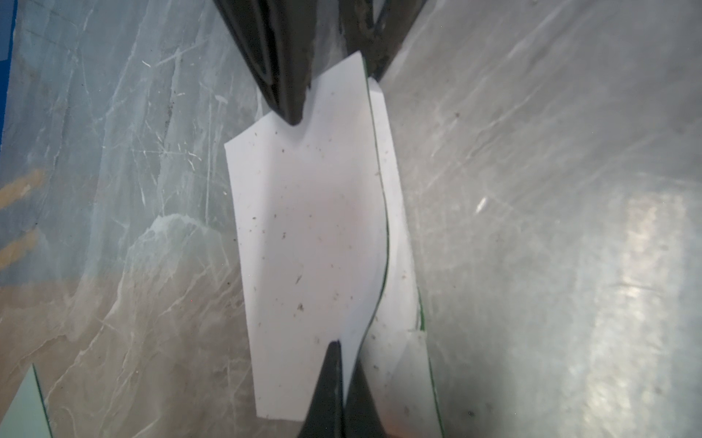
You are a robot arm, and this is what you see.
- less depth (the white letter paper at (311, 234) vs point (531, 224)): point (531, 224)
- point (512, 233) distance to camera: 0.077 meters
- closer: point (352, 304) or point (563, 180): point (563, 180)
